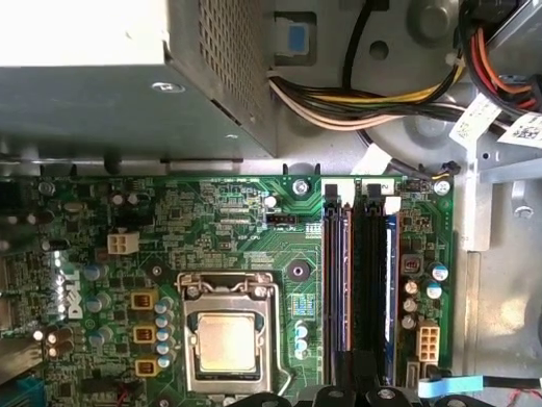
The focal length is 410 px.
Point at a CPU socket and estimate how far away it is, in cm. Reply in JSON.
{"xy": [231, 307], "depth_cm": 21.5}
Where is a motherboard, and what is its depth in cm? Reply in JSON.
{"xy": [197, 294], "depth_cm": 21.7}
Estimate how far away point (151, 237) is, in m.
0.216
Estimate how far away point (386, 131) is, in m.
0.217
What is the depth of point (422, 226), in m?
0.214
